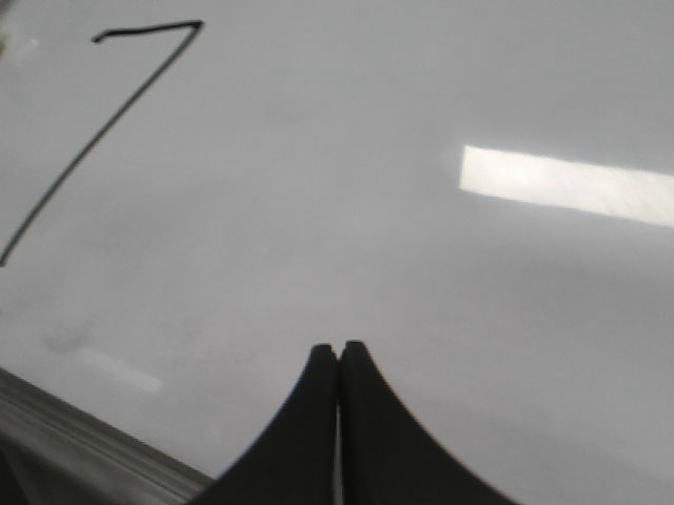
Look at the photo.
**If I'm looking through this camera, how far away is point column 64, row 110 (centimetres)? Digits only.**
23.1

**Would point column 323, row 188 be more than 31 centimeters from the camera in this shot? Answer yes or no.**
No.

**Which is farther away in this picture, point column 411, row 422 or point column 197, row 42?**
point column 197, row 42

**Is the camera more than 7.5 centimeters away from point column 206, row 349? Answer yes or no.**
Yes.

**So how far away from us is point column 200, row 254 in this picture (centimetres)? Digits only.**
19.2

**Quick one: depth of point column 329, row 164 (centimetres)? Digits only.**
18.7

